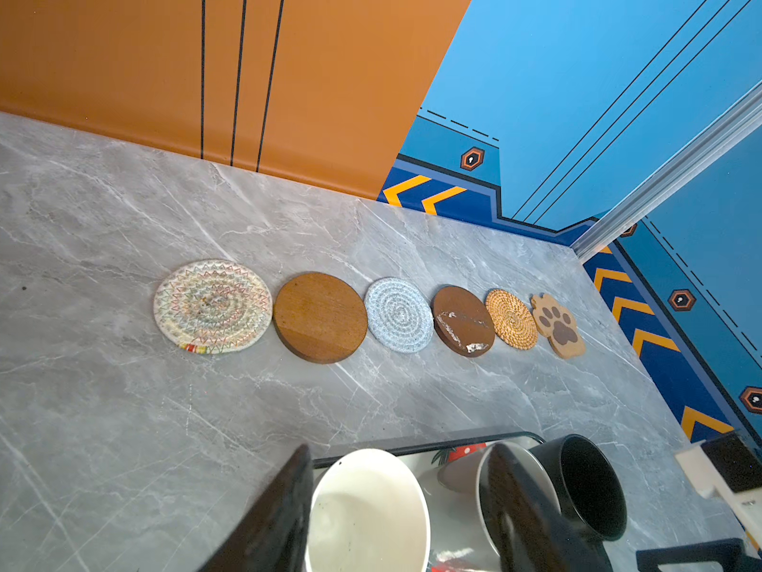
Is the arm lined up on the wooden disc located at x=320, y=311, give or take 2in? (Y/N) N.
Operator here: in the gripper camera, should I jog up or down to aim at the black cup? Down.
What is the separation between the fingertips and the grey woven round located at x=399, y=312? 13.4in.
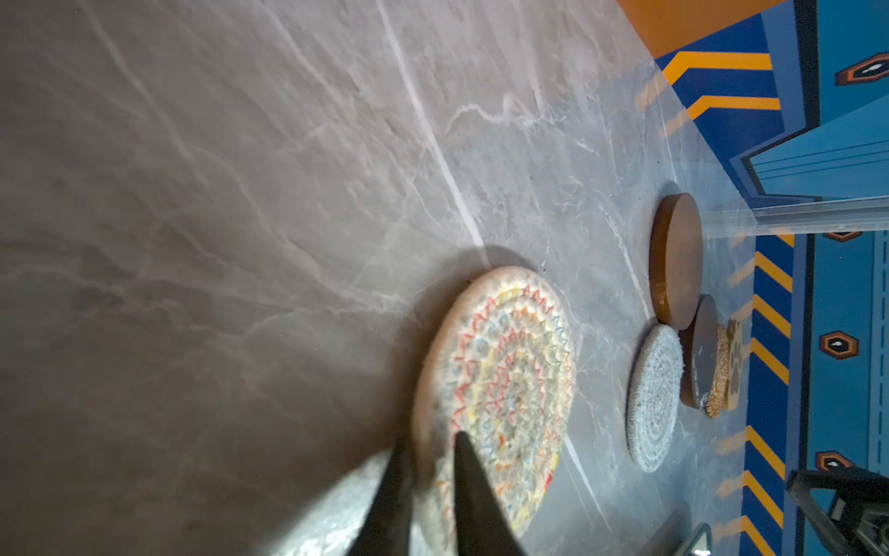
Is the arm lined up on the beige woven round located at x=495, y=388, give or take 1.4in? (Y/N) Y.
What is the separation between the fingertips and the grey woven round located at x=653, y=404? 8.7in.
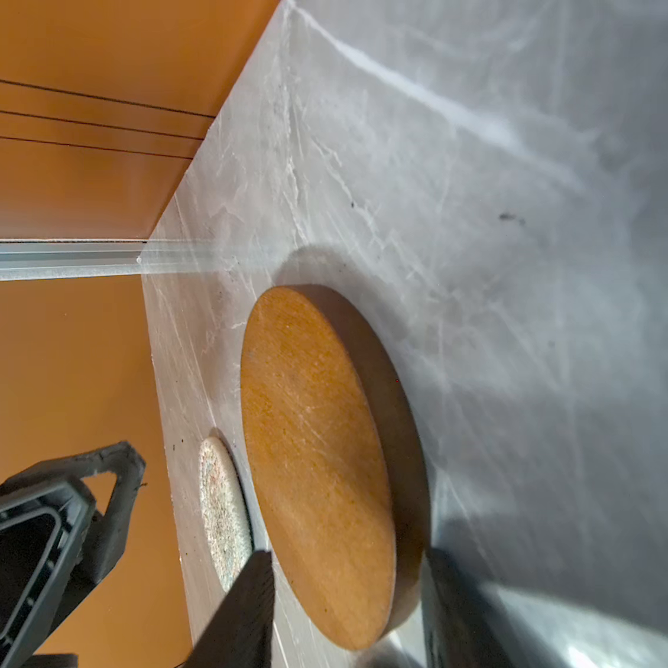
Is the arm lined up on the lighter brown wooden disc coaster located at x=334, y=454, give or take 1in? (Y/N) Y.
